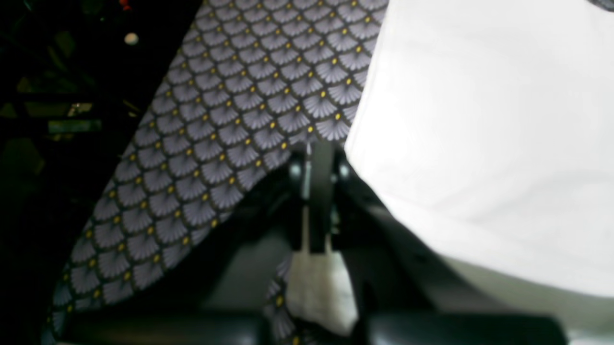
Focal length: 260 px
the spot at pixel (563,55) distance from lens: 0.210 m
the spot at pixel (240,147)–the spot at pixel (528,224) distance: 0.235 m
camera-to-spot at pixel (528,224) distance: 0.170 m
